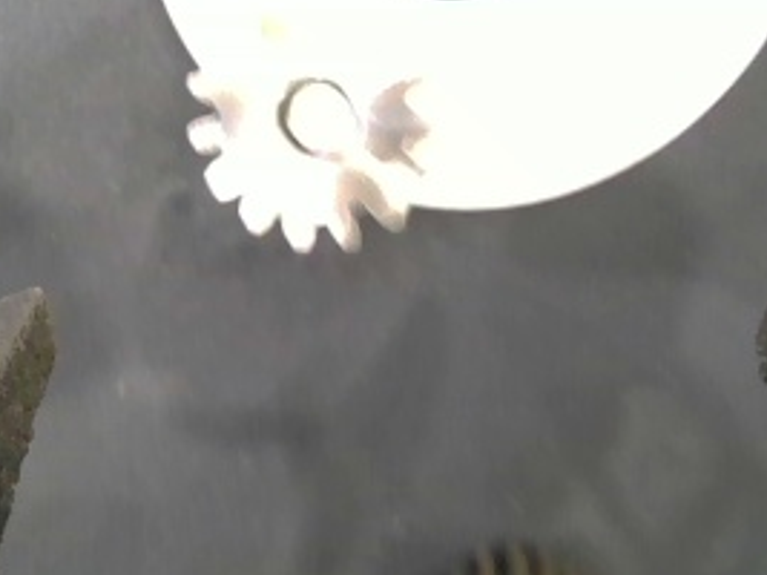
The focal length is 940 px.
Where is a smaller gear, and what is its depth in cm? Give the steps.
Position in the image: (303, 139)
Endpoints: (214, 161), (412, 161)
Apparent span = 412 − 214 = 198 px
Real span ≈ 4.6 cm
Depth = focal length × real span / apparent span = 940 × 4.6 / 198 = 21.8 cm
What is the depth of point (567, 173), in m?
0.211
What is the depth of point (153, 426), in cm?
24.8
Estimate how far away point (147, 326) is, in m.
0.239
